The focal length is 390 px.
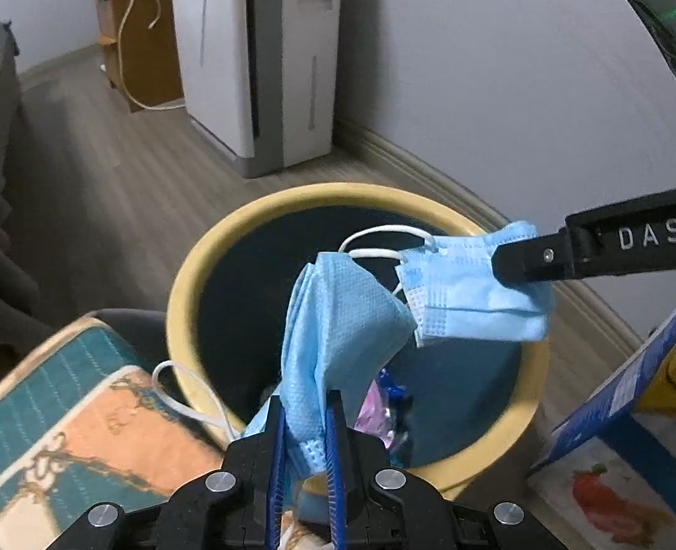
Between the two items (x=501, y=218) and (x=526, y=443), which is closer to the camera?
(x=526, y=443)

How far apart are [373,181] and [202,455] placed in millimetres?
731

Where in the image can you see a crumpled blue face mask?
(338, 331)

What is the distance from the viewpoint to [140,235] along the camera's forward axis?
66.2 centimetres

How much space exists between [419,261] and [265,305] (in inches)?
7.88

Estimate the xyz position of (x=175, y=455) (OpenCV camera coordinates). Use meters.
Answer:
(-0.093, 0.103, 0.190)

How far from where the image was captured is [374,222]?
0.345m

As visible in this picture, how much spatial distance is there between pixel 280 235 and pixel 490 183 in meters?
0.489

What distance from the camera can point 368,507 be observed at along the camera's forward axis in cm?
6.9

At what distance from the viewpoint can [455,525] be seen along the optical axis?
62 mm

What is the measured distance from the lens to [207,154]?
0.883m

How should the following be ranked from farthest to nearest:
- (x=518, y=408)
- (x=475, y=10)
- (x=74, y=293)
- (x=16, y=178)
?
(x=16, y=178) → (x=74, y=293) → (x=475, y=10) → (x=518, y=408)

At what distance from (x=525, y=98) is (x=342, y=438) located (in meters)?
0.620

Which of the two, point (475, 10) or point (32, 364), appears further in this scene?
point (475, 10)

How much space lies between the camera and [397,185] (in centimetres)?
83.6

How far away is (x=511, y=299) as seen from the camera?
16.4 cm

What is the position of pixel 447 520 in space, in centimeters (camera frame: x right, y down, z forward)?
(2.2, 4.5, 6.0)

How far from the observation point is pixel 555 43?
427 mm
